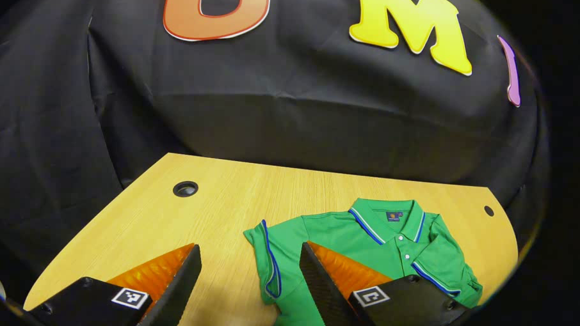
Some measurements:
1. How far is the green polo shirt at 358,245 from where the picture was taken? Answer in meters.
0.281 m
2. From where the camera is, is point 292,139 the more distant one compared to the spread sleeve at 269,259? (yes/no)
yes
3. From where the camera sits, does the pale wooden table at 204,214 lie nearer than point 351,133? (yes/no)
yes
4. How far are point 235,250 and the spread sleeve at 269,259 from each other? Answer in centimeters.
5.3 cm
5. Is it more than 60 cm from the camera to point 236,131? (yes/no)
no
